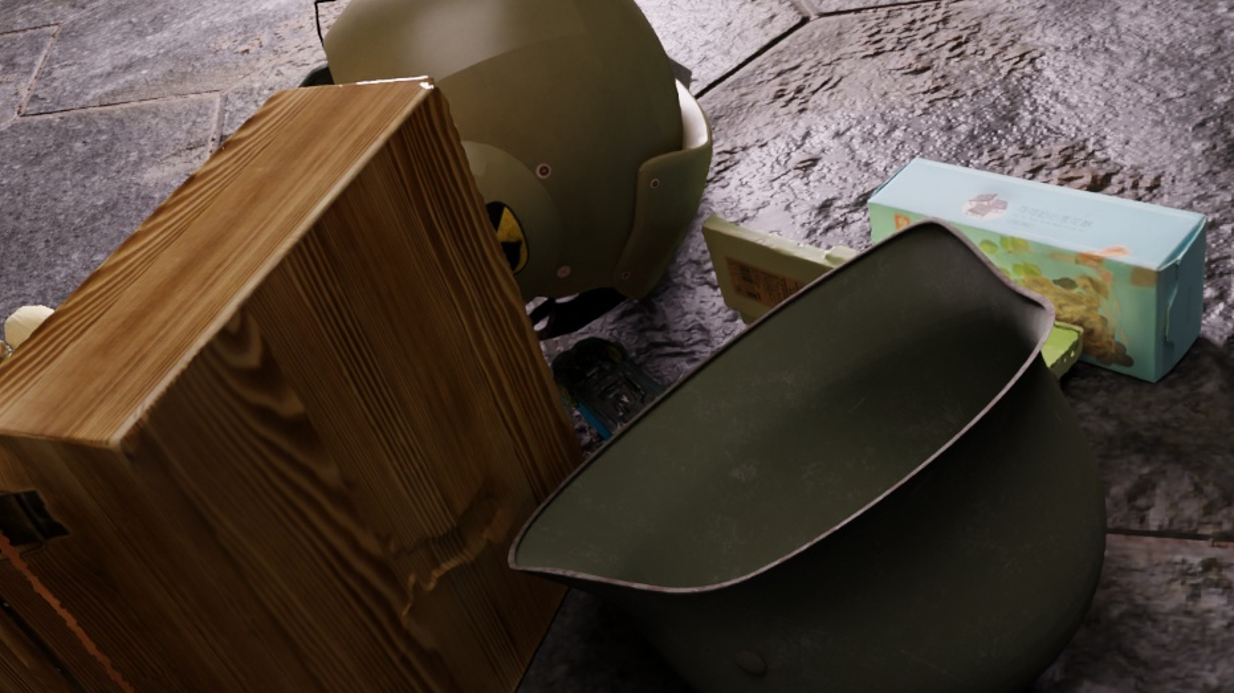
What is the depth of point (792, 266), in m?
0.62
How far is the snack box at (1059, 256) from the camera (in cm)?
66.7
